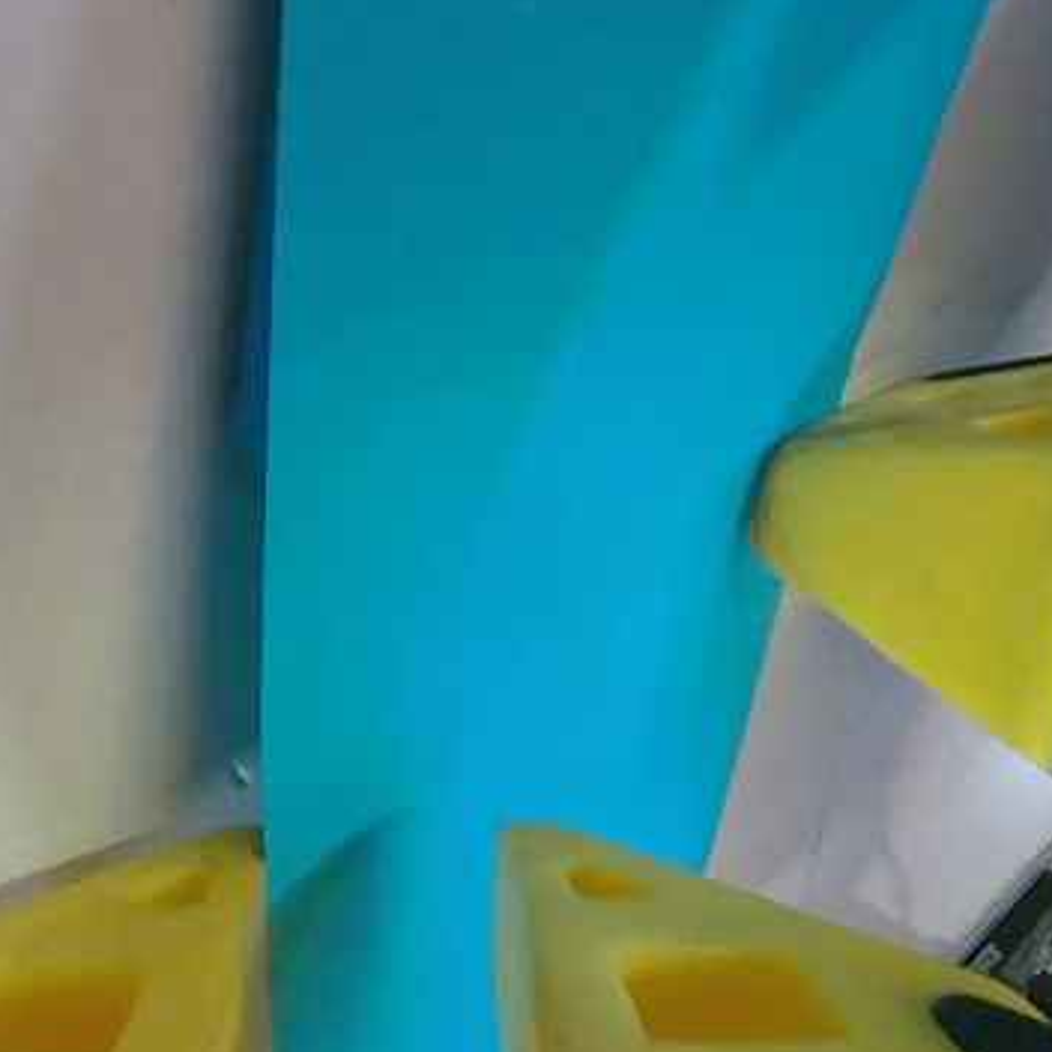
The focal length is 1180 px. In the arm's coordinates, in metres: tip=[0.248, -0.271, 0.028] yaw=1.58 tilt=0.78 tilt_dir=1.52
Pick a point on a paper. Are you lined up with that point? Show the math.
Paper: at (608, 270)
Spot straight below the gripper: (352, 855)
Gap right in the picture ≈ 0.031 m
Gap up in the picture ≈ 0.042 m
Picture right, in the arm's axes = (cos(yaw), sin(yaw)) = (cos(1.58), sin(1.58)) = (-0.009, 1.000)
Picture up, in the arm's axes = (-sin(yaw), cos(yaw)) = (-1.000, -0.009)
Move = gap right × picture right + gap up × picture up = 0.031 × (-0.009, 1.000) + 0.042 × (-1.000, -0.009) = (-0.042, 0.031) m
Goal = tip + move = (0.248, -0.271) + (-0.042, 0.031) = (0.206, -0.240) m
Distance to move = √((-0.042)² + 0.031²) = 0.052 m
Lined up (within 0.02 m)? 0.052 ≥ 0.02, so no
